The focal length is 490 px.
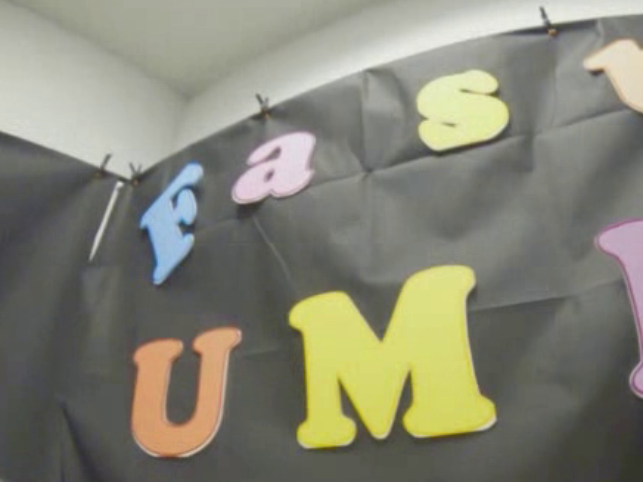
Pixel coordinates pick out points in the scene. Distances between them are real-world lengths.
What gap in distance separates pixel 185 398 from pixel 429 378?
0.59 m

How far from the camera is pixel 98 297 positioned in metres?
1.37

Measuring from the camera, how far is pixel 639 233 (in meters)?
0.68

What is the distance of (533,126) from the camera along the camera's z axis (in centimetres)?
94.0

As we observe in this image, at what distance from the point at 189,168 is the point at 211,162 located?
0.09 metres

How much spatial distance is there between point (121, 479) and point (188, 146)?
1.15 meters

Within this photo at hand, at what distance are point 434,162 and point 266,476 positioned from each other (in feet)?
2.60

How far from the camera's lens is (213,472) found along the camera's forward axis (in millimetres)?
879

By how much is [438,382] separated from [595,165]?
1.788 feet

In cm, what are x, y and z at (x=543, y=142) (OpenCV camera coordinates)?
(42.5, -25.5, 90.8)

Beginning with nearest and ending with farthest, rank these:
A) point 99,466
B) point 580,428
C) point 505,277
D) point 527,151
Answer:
1. point 580,428
2. point 505,277
3. point 527,151
4. point 99,466

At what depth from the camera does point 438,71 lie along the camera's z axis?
1171 mm

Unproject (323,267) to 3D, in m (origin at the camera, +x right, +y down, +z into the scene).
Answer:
(0.006, 0.059, 0.986)

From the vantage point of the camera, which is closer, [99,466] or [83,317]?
[99,466]

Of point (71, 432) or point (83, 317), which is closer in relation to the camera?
point (71, 432)

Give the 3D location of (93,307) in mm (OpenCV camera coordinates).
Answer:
(-691, 168, 1348)

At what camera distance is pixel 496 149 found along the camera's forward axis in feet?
3.12

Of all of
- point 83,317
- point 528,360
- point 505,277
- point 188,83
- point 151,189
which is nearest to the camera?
point 528,360

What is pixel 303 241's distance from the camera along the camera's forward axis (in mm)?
1057

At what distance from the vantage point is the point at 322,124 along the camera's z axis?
4.157ft

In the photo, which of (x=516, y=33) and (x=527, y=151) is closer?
(x=527, y=151)

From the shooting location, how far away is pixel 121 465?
3.324 ft

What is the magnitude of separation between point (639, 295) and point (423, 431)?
0.42m
